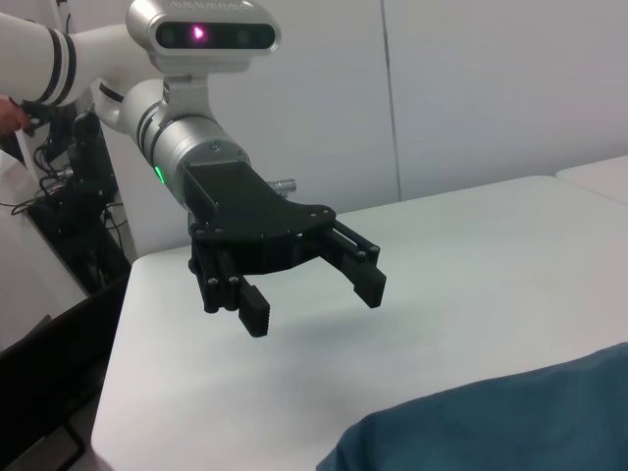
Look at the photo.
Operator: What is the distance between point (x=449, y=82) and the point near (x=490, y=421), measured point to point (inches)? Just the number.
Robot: 25.1
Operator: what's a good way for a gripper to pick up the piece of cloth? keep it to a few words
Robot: pinch a fold and lift gently
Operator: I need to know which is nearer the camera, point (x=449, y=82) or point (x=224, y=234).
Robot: point (x=224, y=234)
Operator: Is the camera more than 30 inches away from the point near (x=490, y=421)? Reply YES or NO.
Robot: NO.
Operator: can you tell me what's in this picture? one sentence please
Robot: a robot arm with a black two-fingered gripper and a camera mounted on it hangs over a white surface, with some dark blue fabric in the lower right corner.
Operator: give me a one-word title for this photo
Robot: robotics
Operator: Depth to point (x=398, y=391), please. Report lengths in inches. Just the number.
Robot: 17.8
